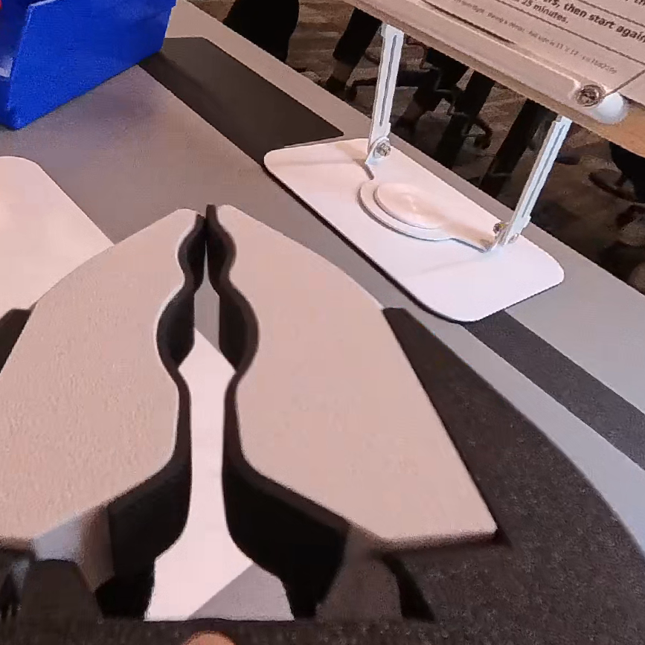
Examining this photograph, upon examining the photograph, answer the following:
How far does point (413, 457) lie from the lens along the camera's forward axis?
7.8 cm

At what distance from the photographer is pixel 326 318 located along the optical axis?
9.6 cm

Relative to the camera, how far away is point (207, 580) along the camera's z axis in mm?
244

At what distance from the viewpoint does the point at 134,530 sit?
6.9 centimetres

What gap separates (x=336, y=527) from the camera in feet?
0.227

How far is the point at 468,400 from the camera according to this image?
3.42 inches

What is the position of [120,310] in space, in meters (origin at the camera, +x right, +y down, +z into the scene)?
(-0.032, -0.002, 0.092)

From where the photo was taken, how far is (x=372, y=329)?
0.095 m

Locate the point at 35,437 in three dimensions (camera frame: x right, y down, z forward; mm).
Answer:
(-36, 14, 71)

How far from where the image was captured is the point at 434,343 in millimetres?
95

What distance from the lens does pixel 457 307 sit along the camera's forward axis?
434mm
